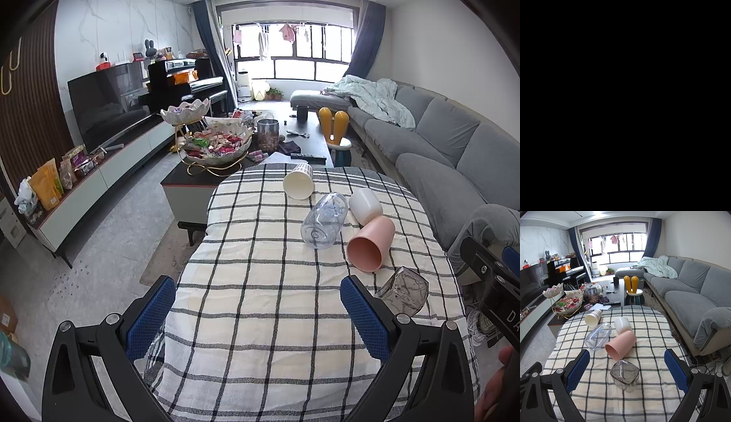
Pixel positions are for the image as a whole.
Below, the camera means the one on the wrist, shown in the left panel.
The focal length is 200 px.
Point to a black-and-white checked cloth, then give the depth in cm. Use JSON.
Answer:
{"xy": [266, 312], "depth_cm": 28.1}

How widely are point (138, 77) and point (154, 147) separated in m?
1.00

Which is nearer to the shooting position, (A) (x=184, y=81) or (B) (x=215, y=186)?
(B) (x=215, y=186)

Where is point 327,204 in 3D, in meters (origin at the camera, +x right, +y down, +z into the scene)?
(0.130, -0.031, 0.359)

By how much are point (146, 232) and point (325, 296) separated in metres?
1.14

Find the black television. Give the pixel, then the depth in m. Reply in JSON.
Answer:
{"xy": [108, 104], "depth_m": 1.265}

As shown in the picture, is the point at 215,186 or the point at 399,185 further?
the point at 215,186

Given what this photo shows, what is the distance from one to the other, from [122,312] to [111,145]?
1432 millimetres

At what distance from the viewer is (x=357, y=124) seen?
5.693ft

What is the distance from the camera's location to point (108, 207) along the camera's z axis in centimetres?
132.0

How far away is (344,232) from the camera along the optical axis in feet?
1.28

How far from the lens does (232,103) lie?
113.78 inches

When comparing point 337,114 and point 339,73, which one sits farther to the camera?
point 339,73

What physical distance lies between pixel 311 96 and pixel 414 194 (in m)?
1.95

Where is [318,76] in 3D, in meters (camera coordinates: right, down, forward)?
(1.396, -3.340, 3.585)

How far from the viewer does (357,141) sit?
1987mm

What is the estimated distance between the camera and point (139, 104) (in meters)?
1.72

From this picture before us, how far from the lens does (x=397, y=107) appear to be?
1.48 metres

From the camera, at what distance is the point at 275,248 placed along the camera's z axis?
37.2 cm
